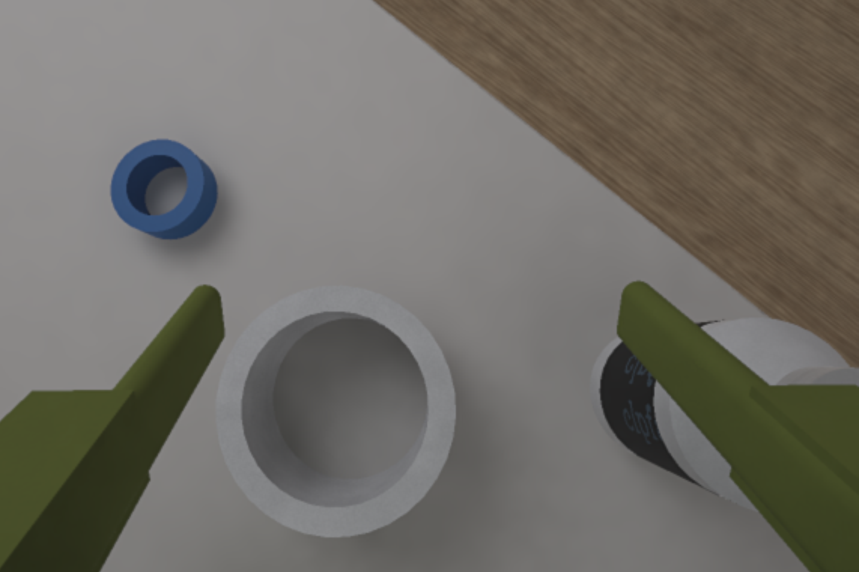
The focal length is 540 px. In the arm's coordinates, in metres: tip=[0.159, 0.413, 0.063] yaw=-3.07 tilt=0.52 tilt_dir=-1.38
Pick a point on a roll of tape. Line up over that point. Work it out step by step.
Roll of tape: at (271, 455)
Going straight down, the gripper lands at: (421, 326)
Error right in the image ≈ -0.067 m
Error up in the image ≈ -0.053 m
Image right, in the arm's axes = (cos(yaw), sin(yaw)) = (cos(-3.07), sin(-3.07)) = (-0.997, -0.072)
Image up, in the arm's axes = (-sin(yaw), cos(yaw)) = (0.072, -0.997)
Move = error right · image right + error up · image up = -0.067 · (-0.997, -0.072) + (-0.053) · (0.072, -0.997) = (0.063, 0.058) m
New position = tip + move = (0.159, 0.413) + (0.063, 0.058) = (0.222, 0.471) m
Distance to move = √(0.063² + 0.058²) = 0.086 m
Already lined up (within 0.02 m)? 0.086 ≥ 0.02, so no
